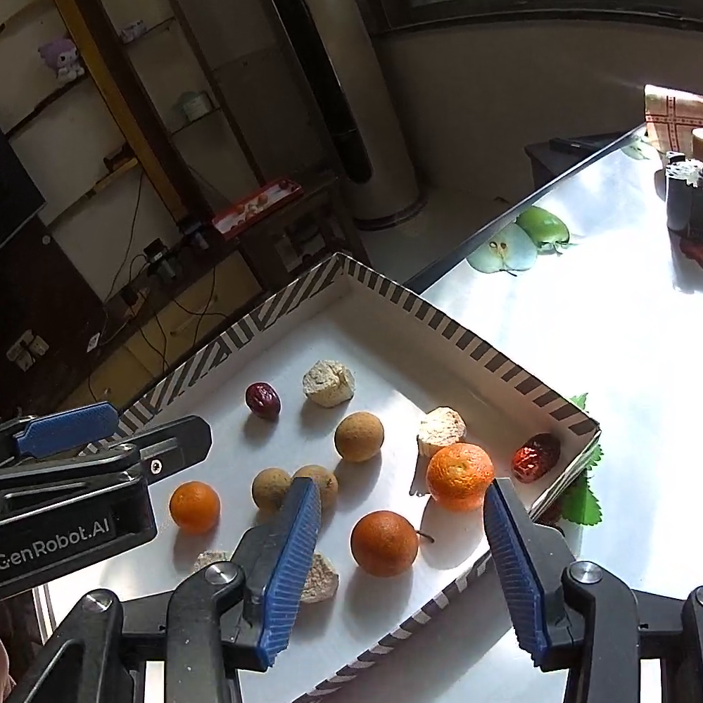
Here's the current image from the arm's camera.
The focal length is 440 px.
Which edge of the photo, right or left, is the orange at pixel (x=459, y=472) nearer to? Right
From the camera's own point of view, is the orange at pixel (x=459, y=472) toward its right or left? Right
